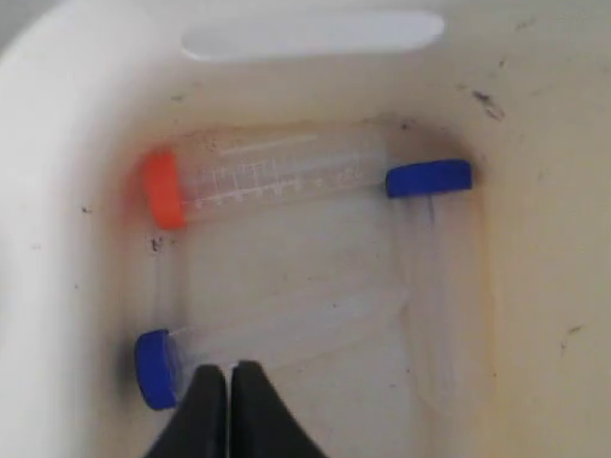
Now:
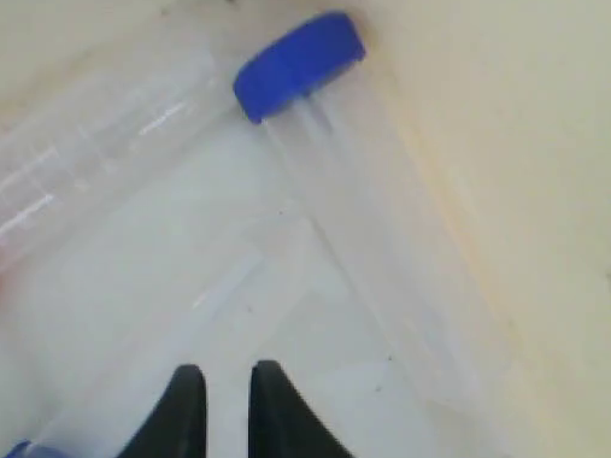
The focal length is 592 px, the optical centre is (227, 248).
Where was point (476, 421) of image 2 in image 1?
[445, 431]
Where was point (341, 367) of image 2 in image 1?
[378, 363]
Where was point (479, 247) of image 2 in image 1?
[491, 327]
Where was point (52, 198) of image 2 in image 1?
[255, 189]
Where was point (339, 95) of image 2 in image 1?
[447, 204]
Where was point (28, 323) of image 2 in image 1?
[201, 255]
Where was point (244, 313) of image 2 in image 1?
[333, 306]
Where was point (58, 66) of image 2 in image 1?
[296, 120]
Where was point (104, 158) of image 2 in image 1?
[295, 180]
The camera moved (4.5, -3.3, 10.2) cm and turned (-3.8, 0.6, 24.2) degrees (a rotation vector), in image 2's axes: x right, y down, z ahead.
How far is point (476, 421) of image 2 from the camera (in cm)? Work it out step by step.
In image 1: (445, 431)
Lens distortion: small
Without the rotation = (445, 431) rotated by (3.8, -0.6, -24.2) degrees = (482, 288)
Shift in y = 288 - 421 = -133 px
Pixels from centre = 288 - 248 = 40 px
Depth = (focal length * move down - pixels from centre * move ahead) / shift = (592 * (-3.3) - 40 * 10.2) / (-133) = (-1953.6 - 408) / (-133) = -2361.6 / (-133) = 17.8 cm
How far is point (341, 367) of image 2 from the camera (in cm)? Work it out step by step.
In image 1: (378, 363)
Lens distortion: small
Without the rotation = (378, 363) rotated by (3.8, -0.6, -24.2) degrees = (396, 254)
Shift in y = 254 - 367 = -113 px
Pixels from centre = 254 - 248 = 6 px
Depth = (focal length * move down - pixels from centre * move ahead) / shift = (592 * (-3.3) - 6 * 10.2) / (-113) = (-1953.6 - 61.2) / (-113) = -2014.8 / (-113) = 17.8 cm
